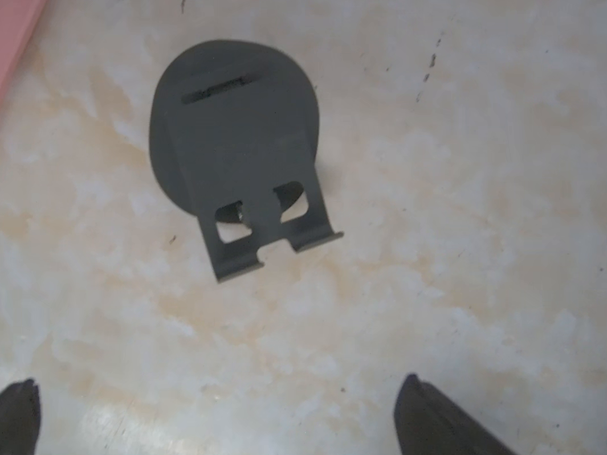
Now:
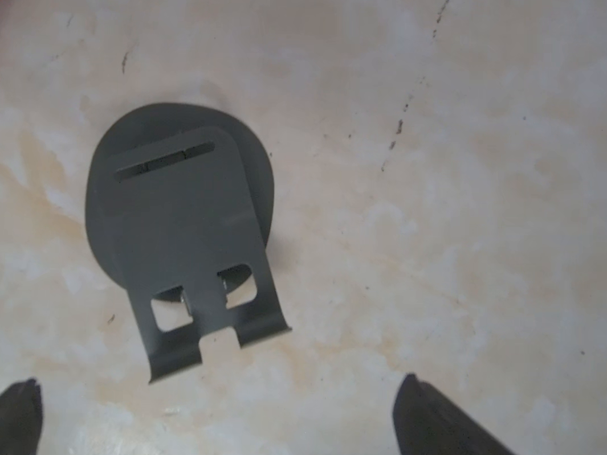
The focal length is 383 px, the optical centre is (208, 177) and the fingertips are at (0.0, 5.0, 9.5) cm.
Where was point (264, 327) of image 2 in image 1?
[316, 236]
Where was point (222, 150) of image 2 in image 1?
[276, 76]
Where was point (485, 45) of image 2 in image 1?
out of view
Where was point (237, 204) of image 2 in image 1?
[290, 126]
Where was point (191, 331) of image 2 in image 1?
[250, 242]
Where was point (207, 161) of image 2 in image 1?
[263, 86]
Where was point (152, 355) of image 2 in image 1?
[216, 262]
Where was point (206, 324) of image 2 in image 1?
[263, 236]
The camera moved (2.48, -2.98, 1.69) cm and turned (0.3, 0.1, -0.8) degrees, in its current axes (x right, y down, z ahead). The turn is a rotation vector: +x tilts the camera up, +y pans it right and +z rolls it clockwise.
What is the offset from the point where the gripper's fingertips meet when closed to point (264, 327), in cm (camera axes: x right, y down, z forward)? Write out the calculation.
Match in image 1: (316, 236)
Lens distortion: small
Without the rotation = (316, 236) rotated by (-0.3, -0.1, 0.8) degrees = (315, 240)
Parallax in y = 240 - 327 = -87 px
Pixels from centre = 240 - 177 = 63 px
Depth = (focal length * move down - pixels from centre * move ahead) / parallax = (383 * (-2.98) - 63 * 1.69) / (-87) = (-1141.34 - 106.47) / (-87) = -1247.81 / (-87) = 14.3 cm
Right of the camera ~ 2.1 cm
Down from the camera ~ 5.2 cm
From the fingertips = (right, down, depth) - fingertips = (2.1, 5.2, 14.3) - (0.0, 5.0, 9.5) = (2.1, 0.2, 4.8) cm
Between the fingers? no
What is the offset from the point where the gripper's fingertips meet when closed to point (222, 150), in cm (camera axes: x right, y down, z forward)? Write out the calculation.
Match in image 1: (276, 76)
Lens distortion: small, but non-square pixels can throw off triangulation
Depth ~ 15.2 cm
Right of the camera = (x - centre x) * depth / focal length = (222 - 208) * 15.2 / 383 = 0.6 cm
Down from the camera = (y - centre y) * depth / focal length = (150 - 177) * 15.2 / 383 = -1.1 cm
From the fingertips = (right, down, depth) - fingertips = (0.6, -1.1, 15.2) - (0.0, 5.0, 9.5) = (0.6, -6.1, 5.7) cm
Between the fingers? no
